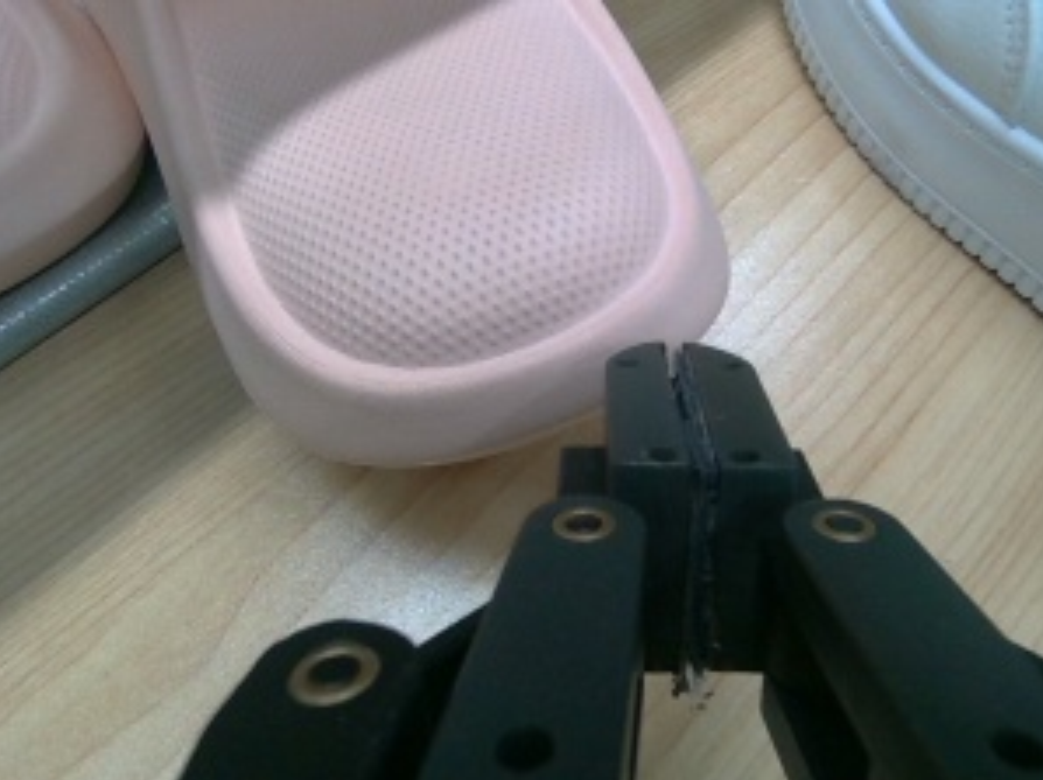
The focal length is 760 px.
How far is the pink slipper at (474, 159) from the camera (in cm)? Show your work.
True size ≈ 8.0 cm
Edges: (196, 268), (653, 90)
Size in pixels = sqrt((653 - 196)^2 + (268 - 90)^2) = 490 px
Depth = focal length * true size / size in pixels = 760 * 8.0 / 490 = 12.4 cm
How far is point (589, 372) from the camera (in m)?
0.103
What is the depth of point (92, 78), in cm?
15.1
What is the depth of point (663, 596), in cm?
8.0
